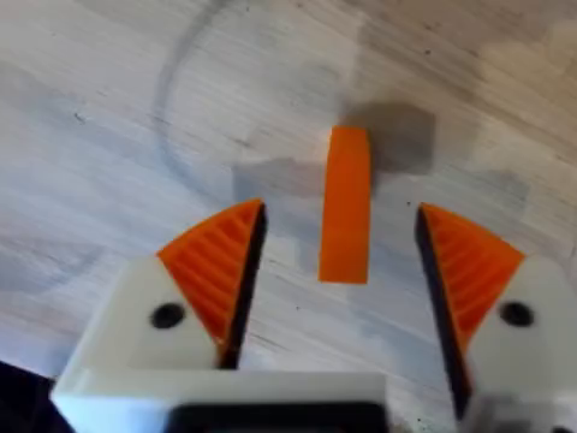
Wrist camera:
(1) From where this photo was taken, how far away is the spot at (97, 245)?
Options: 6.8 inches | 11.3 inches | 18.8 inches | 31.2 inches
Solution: 11.3 inches
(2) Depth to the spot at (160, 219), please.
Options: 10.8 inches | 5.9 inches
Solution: 10.8 inches
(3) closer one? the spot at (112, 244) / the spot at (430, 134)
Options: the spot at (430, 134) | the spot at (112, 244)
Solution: the spot at (430, 134)
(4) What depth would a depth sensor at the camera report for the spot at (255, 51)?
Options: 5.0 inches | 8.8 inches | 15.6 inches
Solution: 8.8 inches
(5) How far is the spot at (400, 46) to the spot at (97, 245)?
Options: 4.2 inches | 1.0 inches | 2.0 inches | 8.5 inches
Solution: 8.5 inches
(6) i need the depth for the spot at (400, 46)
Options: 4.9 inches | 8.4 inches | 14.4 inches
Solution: 8.4 inches
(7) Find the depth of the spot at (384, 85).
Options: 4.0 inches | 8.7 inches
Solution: 8.7 inches
